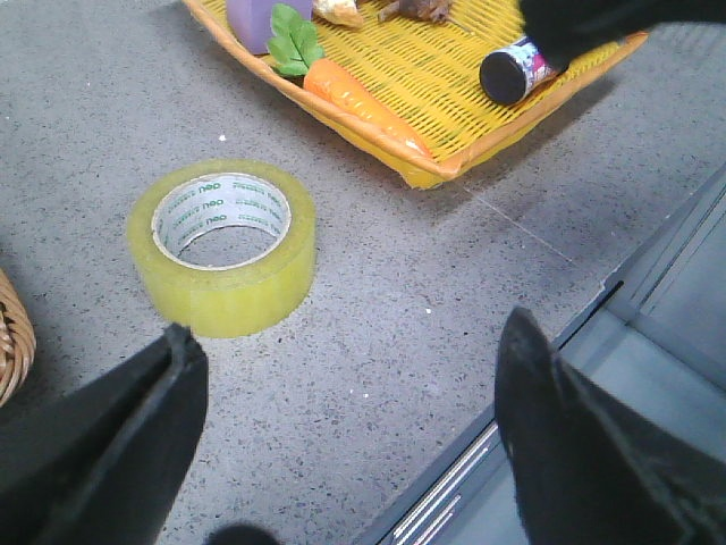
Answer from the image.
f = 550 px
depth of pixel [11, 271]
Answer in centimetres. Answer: Approx. 36.3 centimetres.
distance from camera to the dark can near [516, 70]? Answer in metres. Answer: Approx. 0.464 metres.
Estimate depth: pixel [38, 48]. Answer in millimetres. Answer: Approx. 537 millimetres.
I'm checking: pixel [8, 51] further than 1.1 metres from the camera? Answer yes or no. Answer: No.
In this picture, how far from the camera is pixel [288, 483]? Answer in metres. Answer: Approx. 0.284 metres.
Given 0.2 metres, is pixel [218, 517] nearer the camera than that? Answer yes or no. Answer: No.
